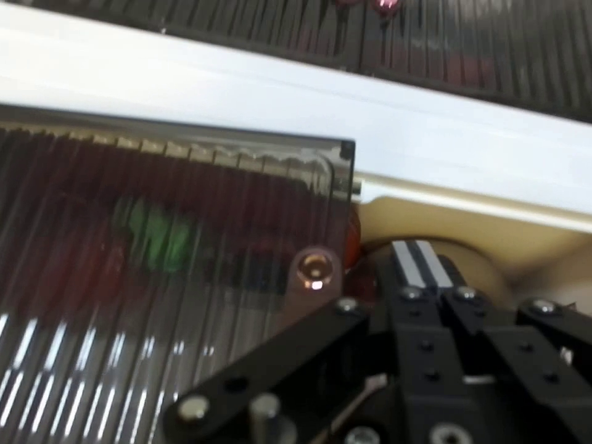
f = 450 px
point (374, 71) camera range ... 0.264 m.
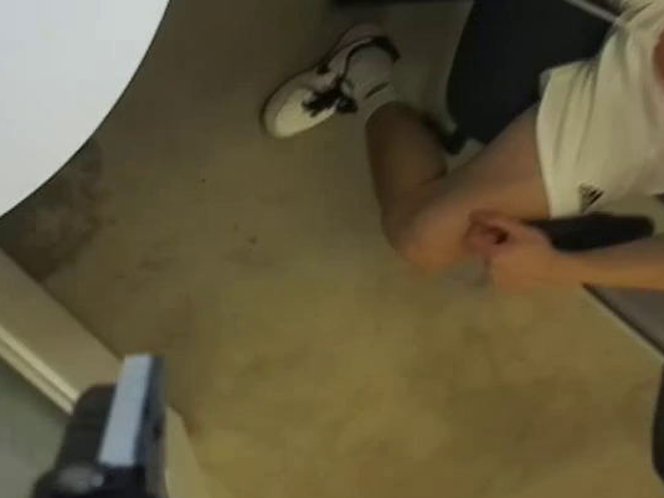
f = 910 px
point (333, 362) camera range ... 2.085 m.
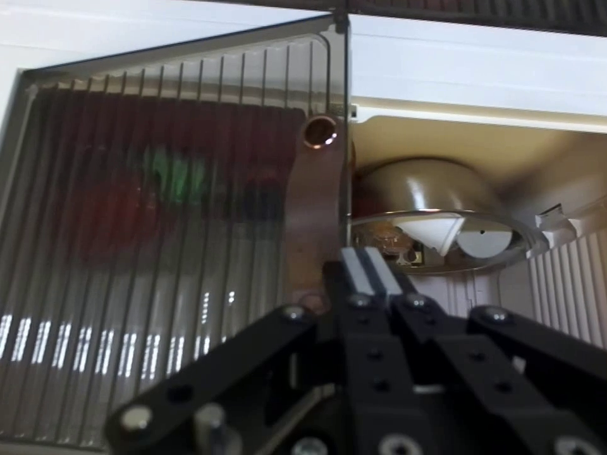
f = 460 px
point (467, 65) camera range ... 0.302 m.
